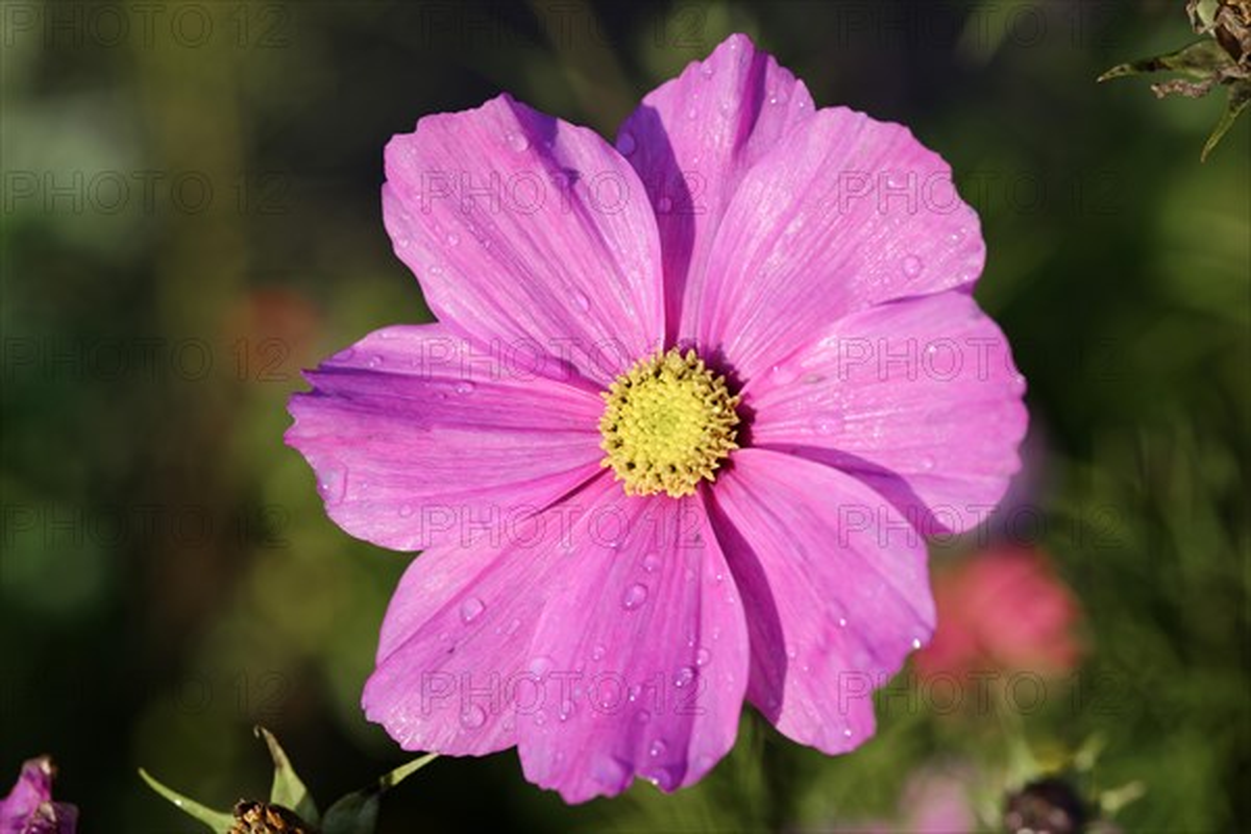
**the pink cosmos flower at (664,424), width
Say it as you would aloud.**
Eight centimetres

**Before I do anything, I need to know how wide the pink petal at (440,438) is. Say it as you would aloud.**
Two centimetres

**Camera-to-yellow disc floret range? Say it as you would aloud.**
Twenty-two centimetres

**What is the real-world size of the pink petal at (440,438) at its longest? Say it as you would aloud.**
Three centimetres

